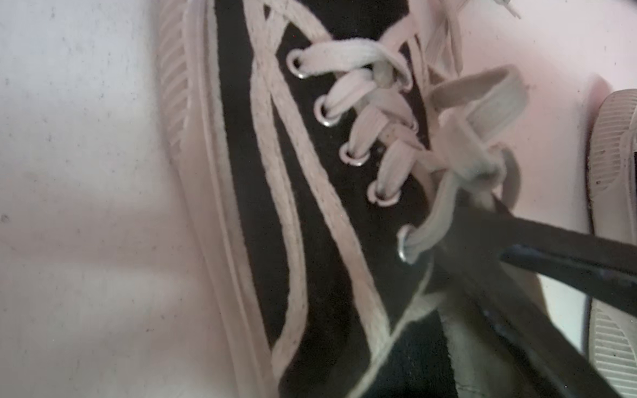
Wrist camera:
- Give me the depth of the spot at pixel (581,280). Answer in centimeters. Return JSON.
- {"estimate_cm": 9.6}
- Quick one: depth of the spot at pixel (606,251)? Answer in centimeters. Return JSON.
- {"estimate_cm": 9.3}
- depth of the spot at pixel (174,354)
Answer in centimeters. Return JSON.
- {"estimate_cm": 12.1}
